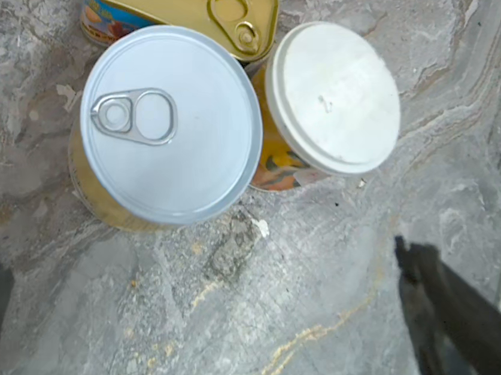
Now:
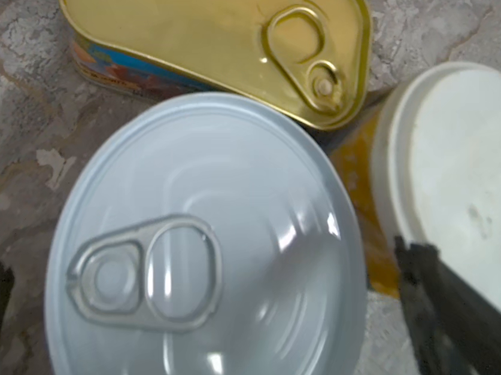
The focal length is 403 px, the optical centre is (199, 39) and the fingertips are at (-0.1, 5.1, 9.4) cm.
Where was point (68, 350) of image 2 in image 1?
[92, 148]
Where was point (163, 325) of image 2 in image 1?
[144, 141]
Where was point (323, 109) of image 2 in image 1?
[245, 50]
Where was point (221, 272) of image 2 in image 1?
[177, 117]
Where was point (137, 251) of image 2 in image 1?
[129, 103]
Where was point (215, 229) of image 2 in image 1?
[173, 96]
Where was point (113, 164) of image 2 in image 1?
[115, 59]
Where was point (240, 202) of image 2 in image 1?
[188, 85]
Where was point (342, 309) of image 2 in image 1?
[246, 143]
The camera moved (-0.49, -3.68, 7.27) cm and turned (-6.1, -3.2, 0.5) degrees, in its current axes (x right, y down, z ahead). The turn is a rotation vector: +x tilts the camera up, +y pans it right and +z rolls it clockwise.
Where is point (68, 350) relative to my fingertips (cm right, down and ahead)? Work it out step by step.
Same point in image 1: (92, 148)
Lens distortion: small
With the camera's turn undone = (92, 148) rotated by (6.1, 3.2, -0.5) degrees = (119, 103)
Parallax in y = 103 - 350 = -247 px
Pixels from centre = 103 - 39 = 64 px
Depth = (focal length * move down - pixels from centre * move ahead) / parallax = (403 * (-3.68) - 64 * 7.27) / (-247) = (-1483.04 - 465.28) / (-247) = -1948.32 / (-247) = 7.9 cm
Right of the camera ≈ -2.5 cm
Down from the camera ≈ 5.7 cm
From the fingertips = (right, down, depth) - fingertips = (-2.5, 5.7, 7.9) - (-0.1, 5.1, 9.4) = (-2.4, 0.6, -1.5) cm
Between the fingers? maybe
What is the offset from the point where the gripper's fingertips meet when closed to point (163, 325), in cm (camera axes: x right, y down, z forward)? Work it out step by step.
Same point in image 1: (144, 141)
Lens distortion: small
With the camera's turn undone = (144, 141) rotated by (6.1, 3.2, -0.5) degrees = (168, 96)
Parallax in y = 96 - 325 = -229 px
Pixels from centre = 96 - 39 = 57 px
Depth = (focal length * move down - pixels from centre * move ahead) / parallax = (403 * (-3.68) - 57 * 7.27) / (-229) = (-1483.04 - 414.39) / (-229) = -1897.43 / (-229) = 8.3 cm
Right of the camera ≈ -0.7 cm
Down from the camera ≈ 5.5 cm
From the fingertips = (right, down, depth) - fingertips = (-0.7, 5.5, 8.3) - (-0.1, 5.1, 9.4) = (-0.6, 0.4, -1.1) cm
Between the fingers? yes
